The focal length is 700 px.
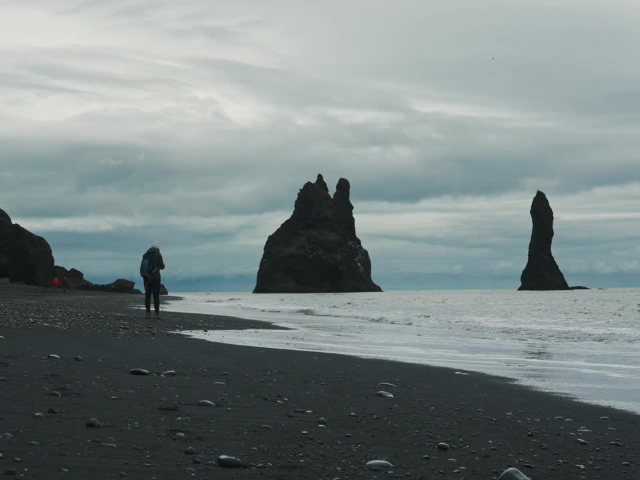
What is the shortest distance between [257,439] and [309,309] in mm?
35837

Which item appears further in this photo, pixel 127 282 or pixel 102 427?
pixel 127 282

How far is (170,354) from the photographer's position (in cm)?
1011

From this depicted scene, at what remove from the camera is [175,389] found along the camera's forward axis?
22.5ft

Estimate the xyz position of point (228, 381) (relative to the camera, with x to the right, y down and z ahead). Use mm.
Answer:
(-1003, 1551, 7680)

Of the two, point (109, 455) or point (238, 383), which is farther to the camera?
point (238, 383)

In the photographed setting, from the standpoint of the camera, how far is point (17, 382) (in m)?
6.54

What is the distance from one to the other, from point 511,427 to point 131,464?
3.39 metres

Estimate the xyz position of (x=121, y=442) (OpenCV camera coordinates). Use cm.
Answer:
(-133, 135, 470)

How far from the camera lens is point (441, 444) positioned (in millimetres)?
5291

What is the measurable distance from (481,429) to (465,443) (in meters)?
0.63

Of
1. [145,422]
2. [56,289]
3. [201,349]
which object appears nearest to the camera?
[145,422]

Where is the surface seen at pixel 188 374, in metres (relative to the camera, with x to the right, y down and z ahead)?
(-1.51, 1.54, 8.04)

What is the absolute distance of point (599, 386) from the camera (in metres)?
9.23

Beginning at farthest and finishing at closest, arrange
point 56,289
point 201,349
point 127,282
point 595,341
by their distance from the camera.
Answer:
point 127,282, point 56,289, point 595,341, point 201,349

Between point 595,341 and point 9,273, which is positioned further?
point 9,273

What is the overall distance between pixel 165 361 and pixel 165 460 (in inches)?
192

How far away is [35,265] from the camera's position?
66418mm

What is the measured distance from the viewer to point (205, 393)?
678cm

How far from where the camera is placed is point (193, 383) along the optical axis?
24.3 feet

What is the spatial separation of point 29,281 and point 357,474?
222 feet

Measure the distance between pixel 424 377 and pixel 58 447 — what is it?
5932 mm

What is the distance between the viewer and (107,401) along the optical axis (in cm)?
601
